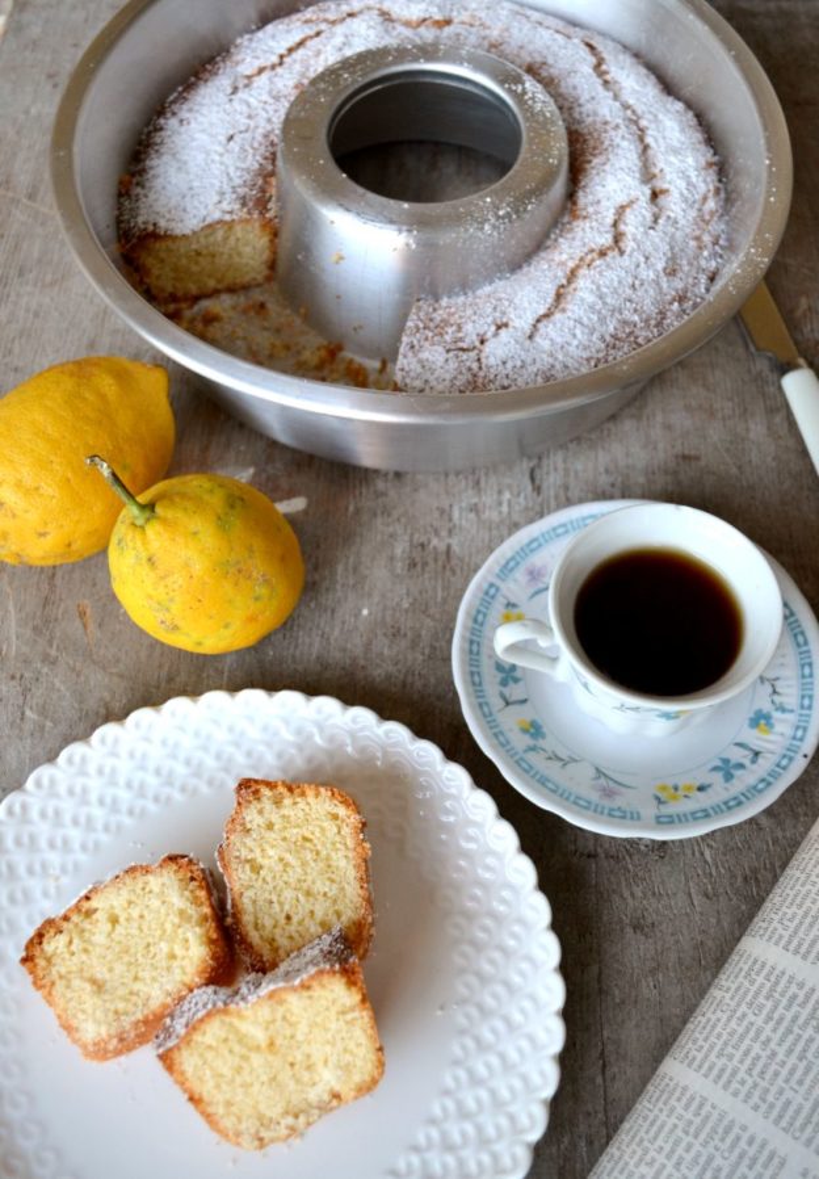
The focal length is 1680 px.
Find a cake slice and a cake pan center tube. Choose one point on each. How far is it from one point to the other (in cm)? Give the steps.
Cake slice: at (277, 1045), depth ≈ 48.4 cm
Cake pan center tube: at (411, 238), depth ≈ 60.0 cm
Offset across the image ≈ 26.0 cm
Depth offset = 60.0 - 48.4 = 11.6 cm
Straight-line distance = √(offset across the image² + depth offset²) = √(26.0² + 11.6²) = 28.5 cm
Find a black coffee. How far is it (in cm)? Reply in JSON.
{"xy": [658, 621], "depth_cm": 54.0}
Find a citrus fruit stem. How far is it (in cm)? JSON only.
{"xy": [122, 490], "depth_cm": 52.5}
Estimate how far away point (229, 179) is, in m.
0.654
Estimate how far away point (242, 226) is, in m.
0.647
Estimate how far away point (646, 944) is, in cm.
53.0
